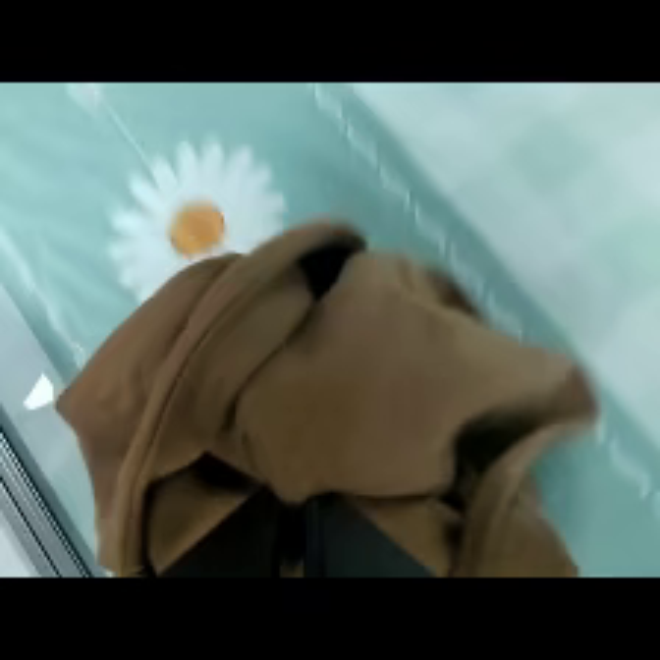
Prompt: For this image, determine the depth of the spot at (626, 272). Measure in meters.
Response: 0.372 meters

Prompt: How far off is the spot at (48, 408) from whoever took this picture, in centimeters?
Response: 47.9 centimeters

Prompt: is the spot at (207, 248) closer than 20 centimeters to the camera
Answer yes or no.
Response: no

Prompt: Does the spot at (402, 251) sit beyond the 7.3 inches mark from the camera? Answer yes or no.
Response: yes

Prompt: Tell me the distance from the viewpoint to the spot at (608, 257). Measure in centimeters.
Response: 37.5 centimeters

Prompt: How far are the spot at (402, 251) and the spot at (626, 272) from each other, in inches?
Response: 4.9 inches

